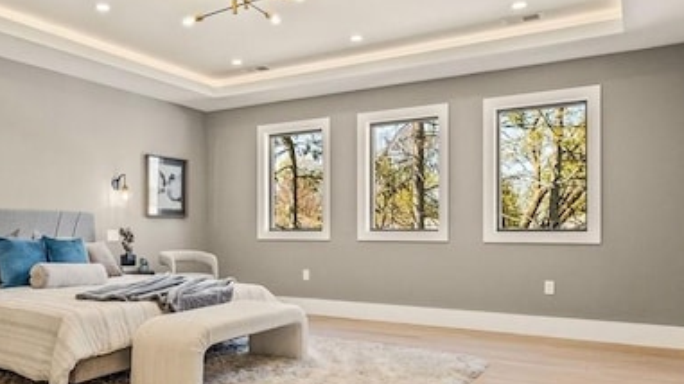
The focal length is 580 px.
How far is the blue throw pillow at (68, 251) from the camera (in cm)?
493.6
